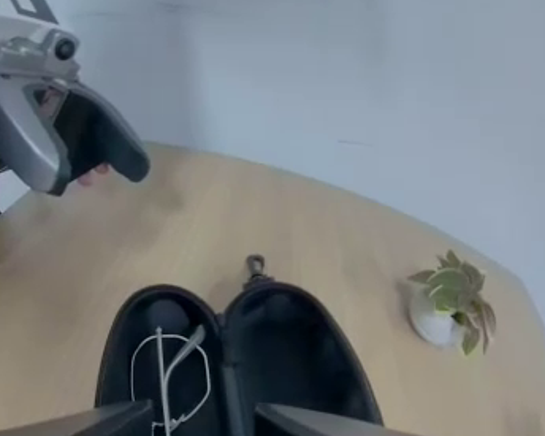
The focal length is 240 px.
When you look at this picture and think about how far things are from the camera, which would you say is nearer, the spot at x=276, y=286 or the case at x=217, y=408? The case at x=217, y=408.
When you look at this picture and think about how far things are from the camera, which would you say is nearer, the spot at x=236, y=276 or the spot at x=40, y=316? The spot at x=40, y=316.
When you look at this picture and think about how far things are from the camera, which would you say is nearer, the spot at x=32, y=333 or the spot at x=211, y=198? The spot at x=32, y=333.
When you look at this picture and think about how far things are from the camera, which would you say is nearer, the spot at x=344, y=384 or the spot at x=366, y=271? The spot at x=344, y=384.
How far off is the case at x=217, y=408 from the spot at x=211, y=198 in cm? 23.1 centimeters.
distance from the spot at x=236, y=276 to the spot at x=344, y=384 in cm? 12.2 centimeters.
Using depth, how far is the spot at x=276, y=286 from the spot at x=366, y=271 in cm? 15.3 centimeters.
